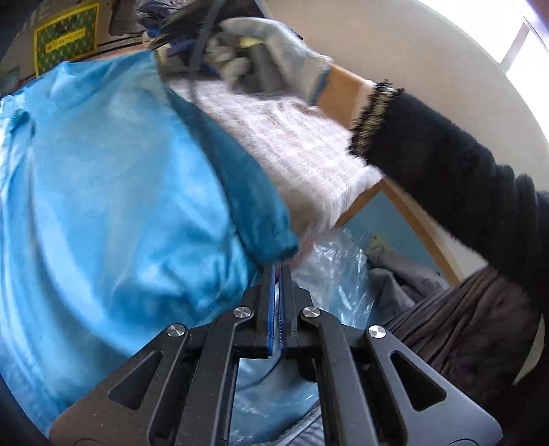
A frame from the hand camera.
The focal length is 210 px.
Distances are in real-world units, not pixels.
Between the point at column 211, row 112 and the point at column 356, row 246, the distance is 50.1 centimeters.
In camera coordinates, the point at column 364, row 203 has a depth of 77.2 centimeters.
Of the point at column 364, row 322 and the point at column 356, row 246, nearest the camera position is the point at column 364, row 322.
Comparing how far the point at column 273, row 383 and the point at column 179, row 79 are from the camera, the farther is the point at column 273, row 383.
